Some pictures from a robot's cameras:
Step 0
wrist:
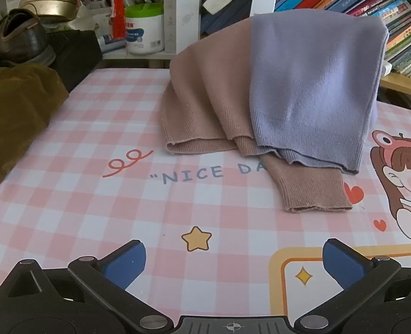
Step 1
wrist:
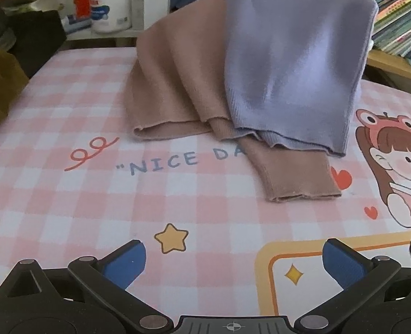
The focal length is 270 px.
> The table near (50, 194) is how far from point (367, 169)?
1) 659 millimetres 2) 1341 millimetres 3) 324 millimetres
3
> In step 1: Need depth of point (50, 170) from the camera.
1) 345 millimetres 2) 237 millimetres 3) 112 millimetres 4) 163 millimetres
2
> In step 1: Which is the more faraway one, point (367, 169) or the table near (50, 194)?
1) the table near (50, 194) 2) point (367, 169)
2
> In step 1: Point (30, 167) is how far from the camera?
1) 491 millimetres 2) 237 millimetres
2
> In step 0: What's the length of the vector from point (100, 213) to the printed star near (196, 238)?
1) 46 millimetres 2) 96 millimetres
2
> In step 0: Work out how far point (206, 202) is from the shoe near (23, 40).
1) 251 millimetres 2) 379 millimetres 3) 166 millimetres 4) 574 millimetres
2
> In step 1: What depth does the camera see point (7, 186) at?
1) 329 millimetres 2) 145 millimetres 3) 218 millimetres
3
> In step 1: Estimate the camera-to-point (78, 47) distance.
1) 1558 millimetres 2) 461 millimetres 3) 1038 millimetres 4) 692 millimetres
2
